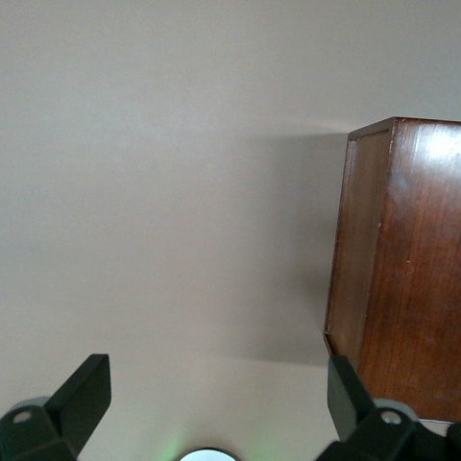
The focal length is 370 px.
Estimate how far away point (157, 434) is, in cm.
70.5
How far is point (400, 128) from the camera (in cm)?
38.3
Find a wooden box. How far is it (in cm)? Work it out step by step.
Pixel: (436, 311)
Opposite edges: (432, 418), (456, 123)
Size in the image = sqrt((456 - 432)^2 + (418 - 123)^2) = 296 px
Real size: about 33.7 cm
Distance = focal length * real size / size in the image = 370 * 33.7 / 296 = 42.1 cm
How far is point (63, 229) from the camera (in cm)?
64.1
